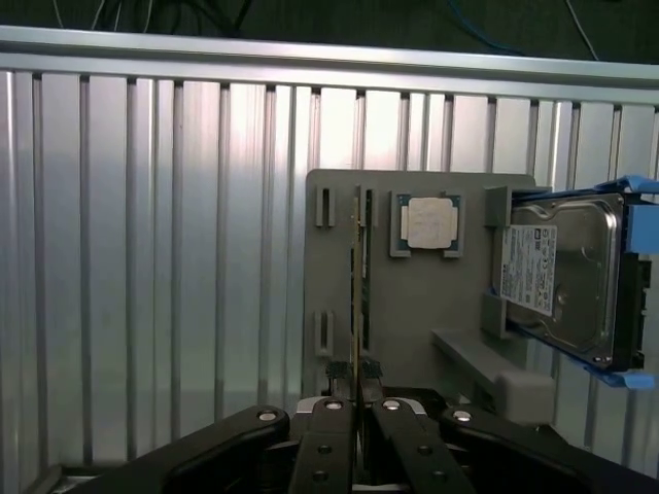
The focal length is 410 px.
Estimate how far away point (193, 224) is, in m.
0.36
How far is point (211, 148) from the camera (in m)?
0.36
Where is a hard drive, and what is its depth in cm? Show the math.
Position in the image: (582, 303)
Edges: (571, 197), (571, 354)
Apparent span = 354 - 197 = 157 px
Actual span ≈ 10.0 cm
Depth = focal length × actual span / apparent span = 410 × 10.0 / 157 = 26.1 cm
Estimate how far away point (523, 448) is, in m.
0.09
